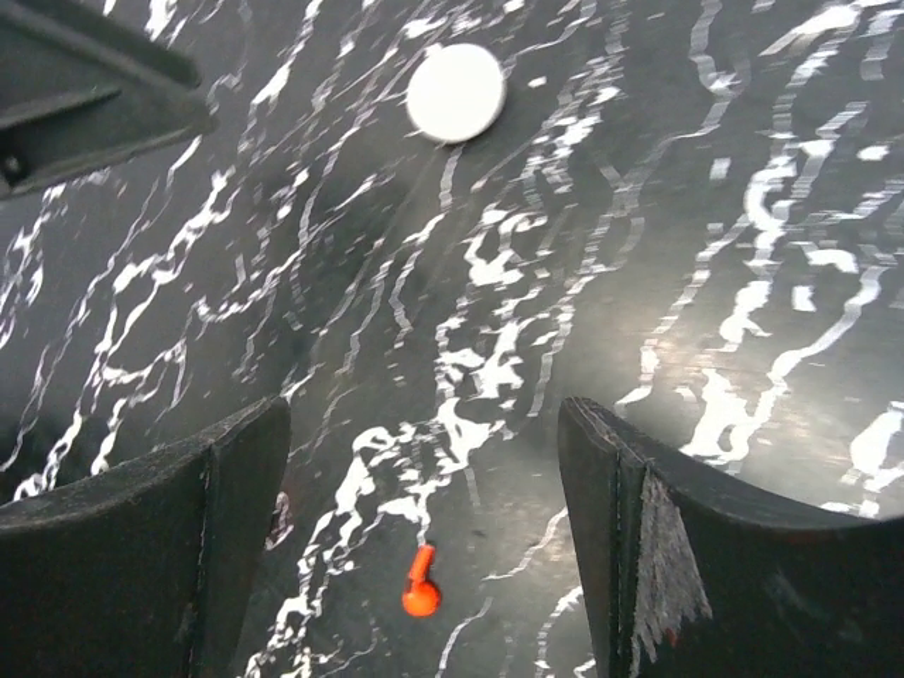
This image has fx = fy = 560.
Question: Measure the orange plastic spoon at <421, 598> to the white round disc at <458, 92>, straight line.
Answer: 25.4cm

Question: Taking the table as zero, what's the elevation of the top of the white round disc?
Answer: 1.7cm

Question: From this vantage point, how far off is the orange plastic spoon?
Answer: 26.7cm

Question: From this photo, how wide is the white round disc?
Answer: 5.2cm

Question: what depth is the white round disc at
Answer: 28.6cm

